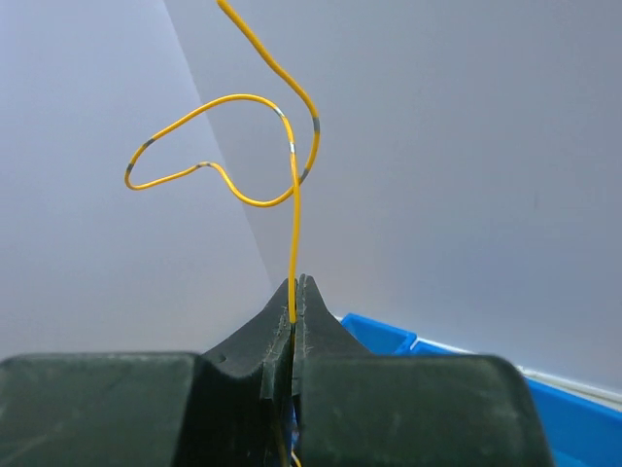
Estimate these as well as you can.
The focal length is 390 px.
Checking: how far is point <159, 188> from my camera right now?
30.8 inches.
Quick one: depth of point <338, 242>?
32.9 inches.
Which is nearer to us in this shot, point <585, 120> or point <184, 282>?
Point <585, 120>.
Estimate depth: point <281, 252>.
38.0 inches.
What's the range from the camera to point <587, 213>?
19.8 inches.
